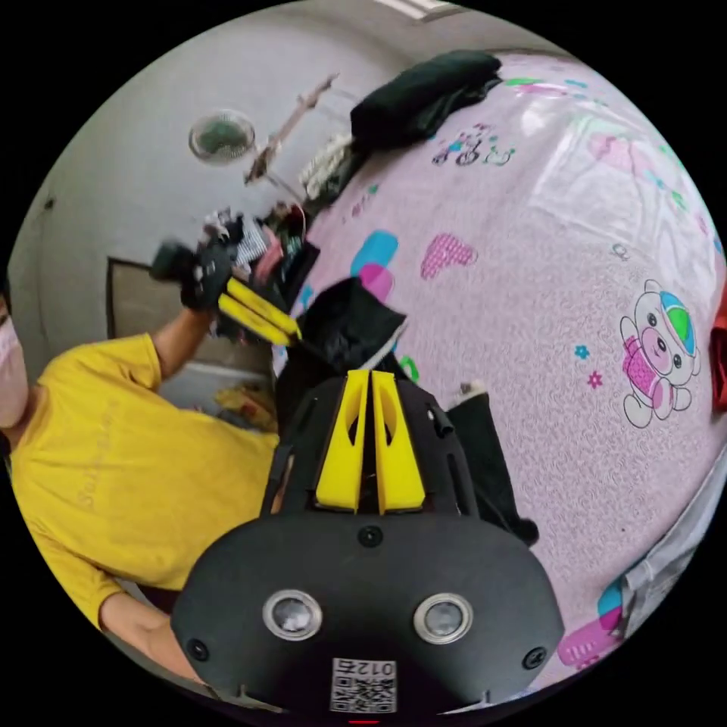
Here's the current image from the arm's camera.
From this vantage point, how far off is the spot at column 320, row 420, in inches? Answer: About 3.3 inches.
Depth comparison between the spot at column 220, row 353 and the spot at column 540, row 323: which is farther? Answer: The spot at column 220, row 353.
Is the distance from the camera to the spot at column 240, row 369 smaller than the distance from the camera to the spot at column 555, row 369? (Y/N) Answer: N.
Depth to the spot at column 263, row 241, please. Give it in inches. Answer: About 19.2 inches.
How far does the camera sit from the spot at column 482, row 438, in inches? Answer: About 6.9 inches.
